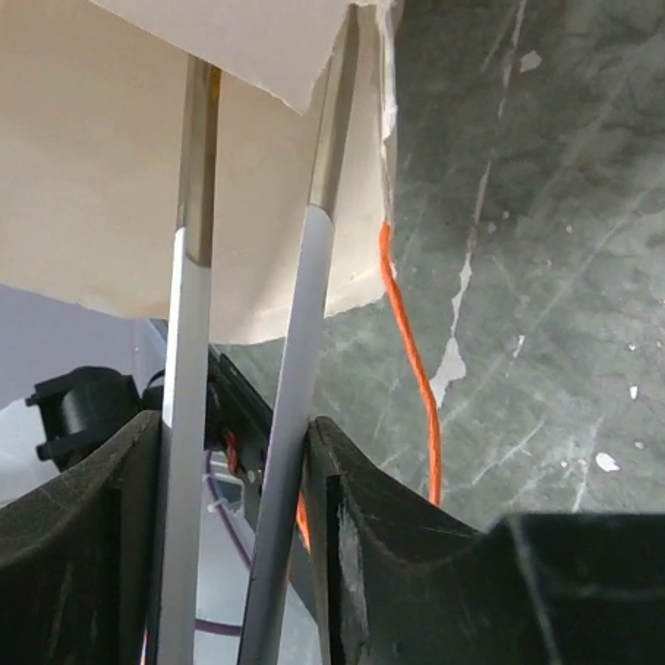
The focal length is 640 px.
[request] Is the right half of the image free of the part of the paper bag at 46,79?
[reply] yes
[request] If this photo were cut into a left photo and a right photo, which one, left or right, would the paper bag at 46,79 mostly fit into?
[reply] left
